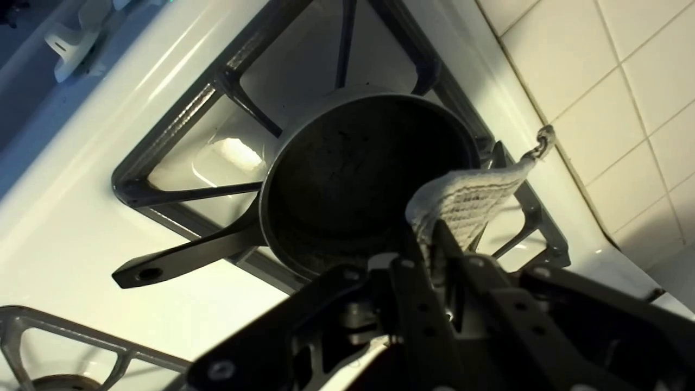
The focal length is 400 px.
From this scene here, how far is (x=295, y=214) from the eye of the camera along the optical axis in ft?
1.11

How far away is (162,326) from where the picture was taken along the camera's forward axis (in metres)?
0.42

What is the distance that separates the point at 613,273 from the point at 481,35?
380 millimetres

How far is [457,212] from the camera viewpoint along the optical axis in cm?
17.3

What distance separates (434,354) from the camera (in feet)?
0.26

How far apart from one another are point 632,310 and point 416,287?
5.5cm

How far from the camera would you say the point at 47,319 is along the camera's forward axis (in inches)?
14.53

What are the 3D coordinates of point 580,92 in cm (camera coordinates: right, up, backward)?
(22.1, 10.1, -38.2)

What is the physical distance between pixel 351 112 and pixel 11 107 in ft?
1.10

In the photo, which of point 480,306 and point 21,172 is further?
point 21,172

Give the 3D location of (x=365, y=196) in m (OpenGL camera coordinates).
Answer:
(0.013, 0.001, -0.347)

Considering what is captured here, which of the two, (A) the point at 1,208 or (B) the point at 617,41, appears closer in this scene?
(A) the point at 1,208

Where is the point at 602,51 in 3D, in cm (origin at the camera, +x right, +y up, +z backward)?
(22.9, 13.4, -36.3)

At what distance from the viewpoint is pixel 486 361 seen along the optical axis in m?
0.09

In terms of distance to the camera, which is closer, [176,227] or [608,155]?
[176,227]

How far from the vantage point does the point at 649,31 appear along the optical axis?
0.36m

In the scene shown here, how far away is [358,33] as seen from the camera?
12.39 inches

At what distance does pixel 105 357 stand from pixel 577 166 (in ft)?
1.82

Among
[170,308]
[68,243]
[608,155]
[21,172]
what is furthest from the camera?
[608,155]

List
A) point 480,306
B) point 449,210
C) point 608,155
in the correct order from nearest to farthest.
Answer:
point 480,306, point 449,210, point 608,155

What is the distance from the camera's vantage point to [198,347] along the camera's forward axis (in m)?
0.45

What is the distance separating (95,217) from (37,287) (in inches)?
3.65

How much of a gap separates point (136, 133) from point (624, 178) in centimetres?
50.8
